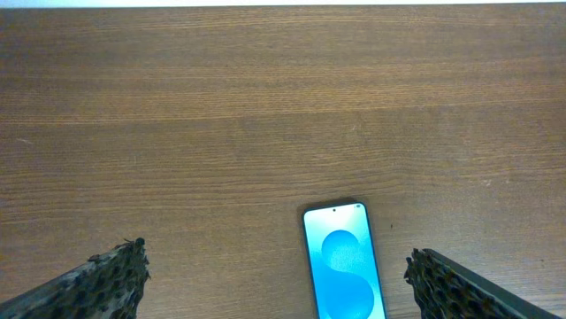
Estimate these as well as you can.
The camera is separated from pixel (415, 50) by 0.382 m.
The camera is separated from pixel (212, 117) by 0.344 m.
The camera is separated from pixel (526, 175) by 0.367 m.
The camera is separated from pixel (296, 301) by 0.318 m.
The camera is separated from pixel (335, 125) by 0.355 m.
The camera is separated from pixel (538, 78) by 0.392 m.
